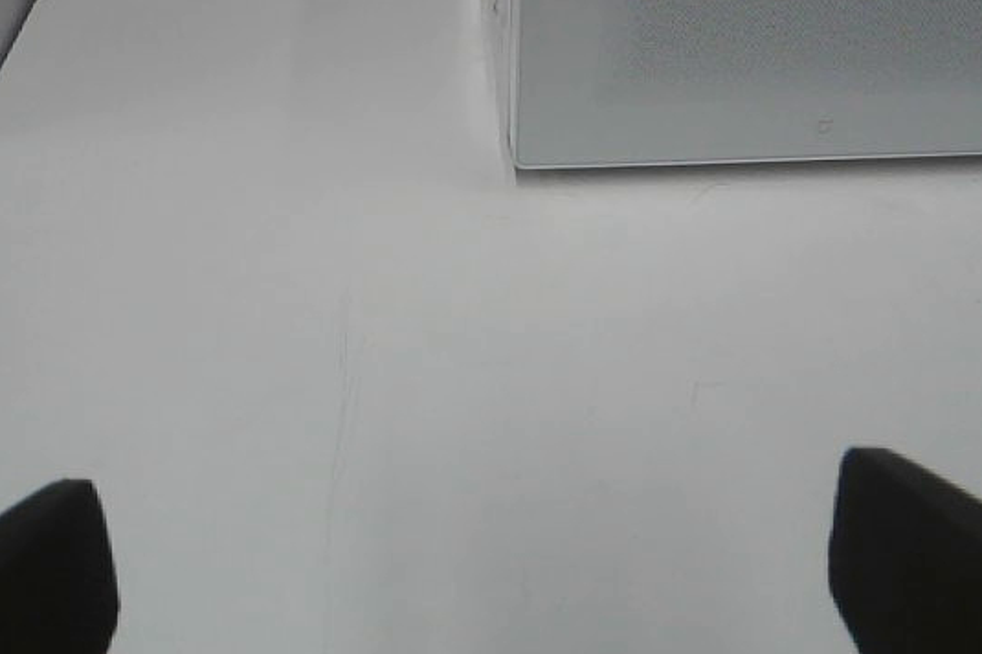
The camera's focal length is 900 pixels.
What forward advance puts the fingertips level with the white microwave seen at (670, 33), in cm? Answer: 36.6 cm along the approach axis.
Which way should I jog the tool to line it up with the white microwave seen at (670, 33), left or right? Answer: I'm going with right.
